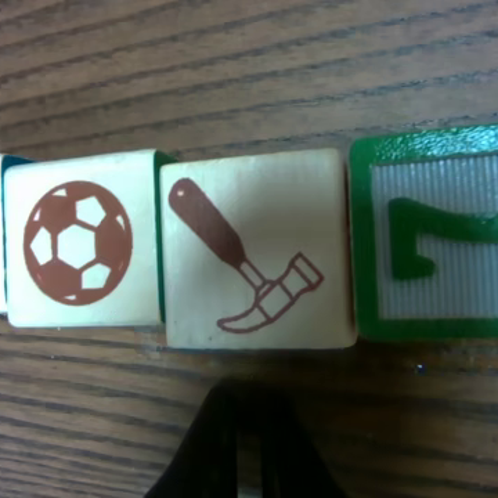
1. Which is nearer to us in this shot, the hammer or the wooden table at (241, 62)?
the hammer
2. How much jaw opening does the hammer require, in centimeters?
2.9 cm
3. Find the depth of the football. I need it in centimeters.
7.7 cm
